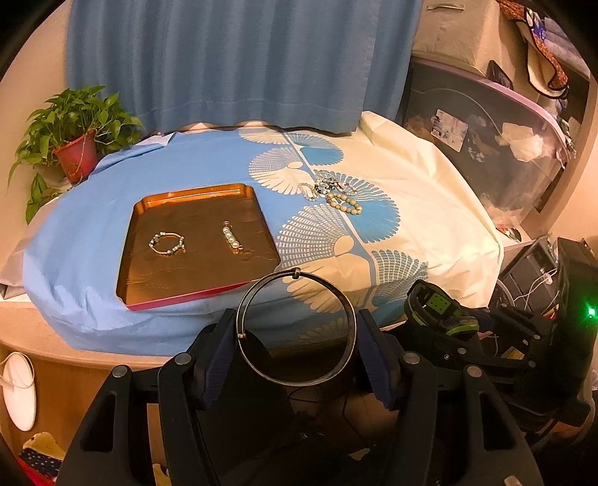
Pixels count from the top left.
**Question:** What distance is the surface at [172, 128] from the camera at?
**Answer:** 0.622 m.

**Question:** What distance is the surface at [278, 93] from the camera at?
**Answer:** 0.636 m.

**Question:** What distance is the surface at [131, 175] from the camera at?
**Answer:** 0.460 m.

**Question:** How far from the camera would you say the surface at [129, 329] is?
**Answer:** 0.265 m.

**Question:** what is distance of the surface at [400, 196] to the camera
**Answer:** 0.543 m.

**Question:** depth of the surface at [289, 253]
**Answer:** 0.359 m.

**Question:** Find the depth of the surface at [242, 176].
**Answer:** 0.497 m.

